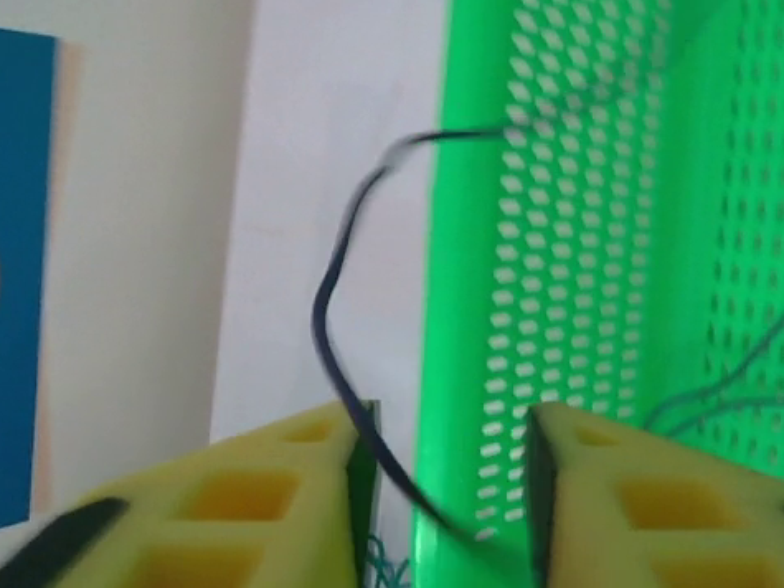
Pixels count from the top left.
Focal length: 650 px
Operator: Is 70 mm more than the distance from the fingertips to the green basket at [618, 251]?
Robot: no
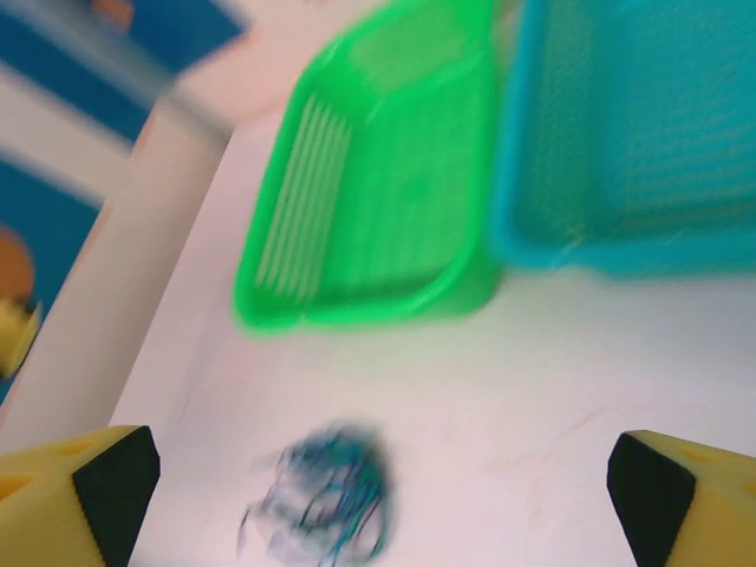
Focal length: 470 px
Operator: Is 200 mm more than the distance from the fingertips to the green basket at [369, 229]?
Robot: no
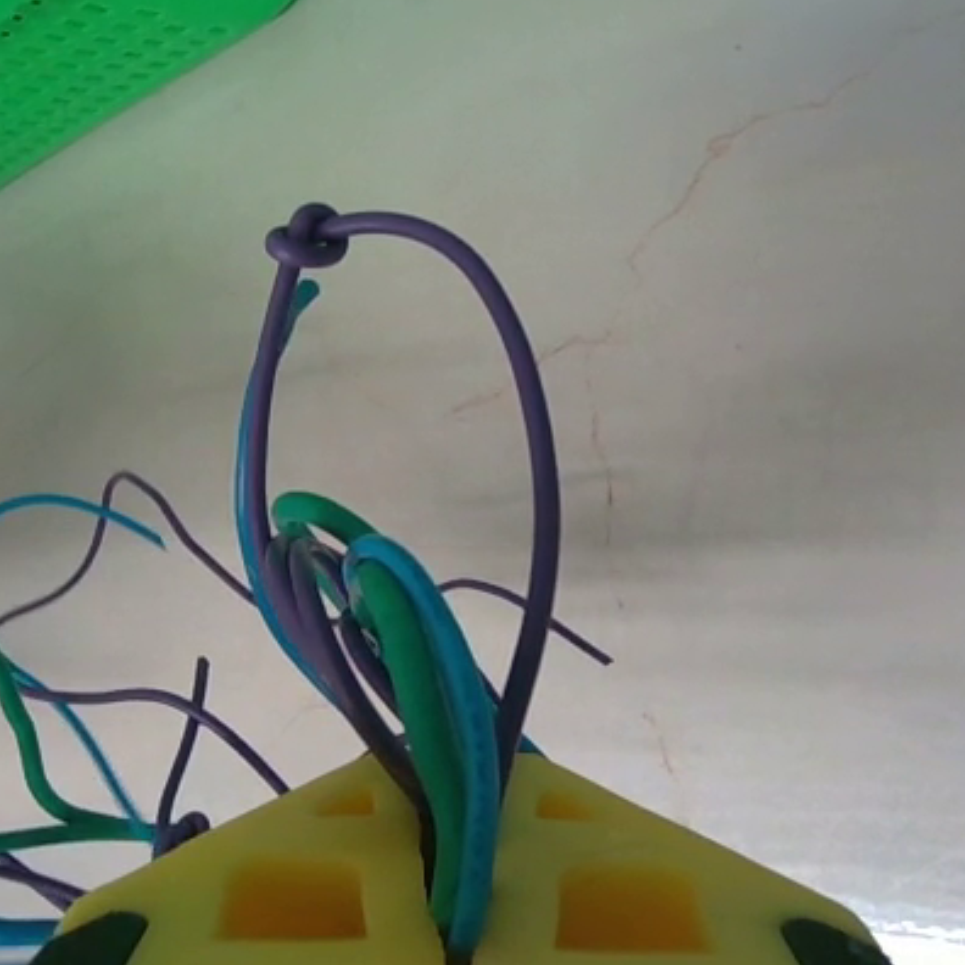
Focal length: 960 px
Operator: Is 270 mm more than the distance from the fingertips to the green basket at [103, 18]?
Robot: yes
